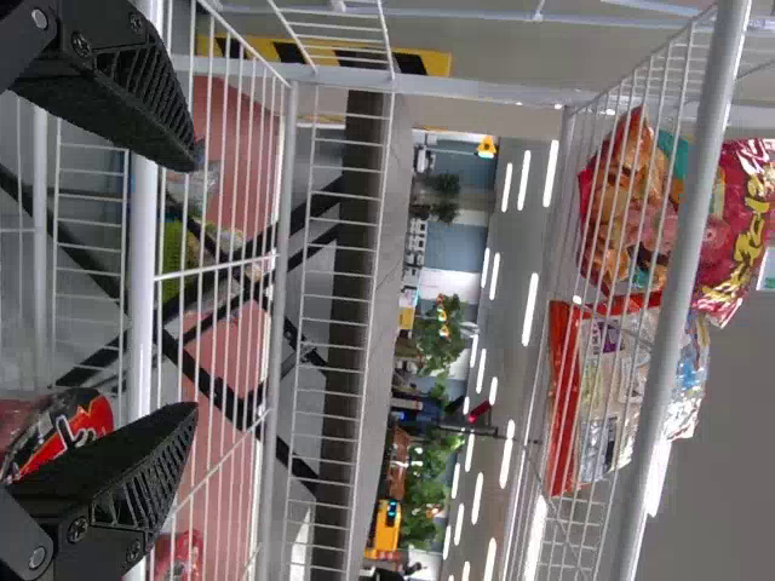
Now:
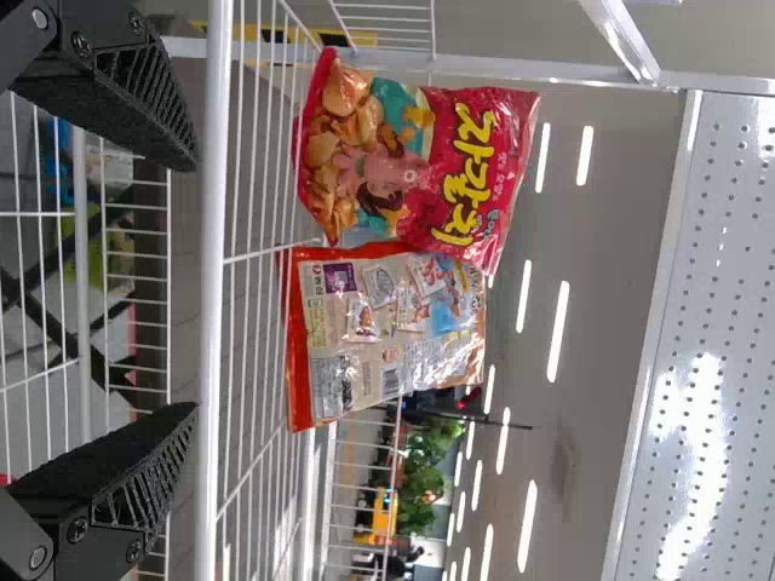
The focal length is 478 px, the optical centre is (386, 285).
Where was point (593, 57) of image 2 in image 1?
[586, 77]
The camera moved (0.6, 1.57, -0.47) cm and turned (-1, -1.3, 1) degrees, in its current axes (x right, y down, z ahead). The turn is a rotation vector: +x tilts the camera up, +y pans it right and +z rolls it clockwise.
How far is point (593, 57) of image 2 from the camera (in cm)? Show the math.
Match in image 1: (586, 77)
Lens distortion: small
Without the rotation = (586, 77) rotated by (1, 1.3, -1) degrees = (597, 61)
Shift in x = 597 - 593 = 4 px, too small to triangulate
Estimated depth: about 136.4 cm
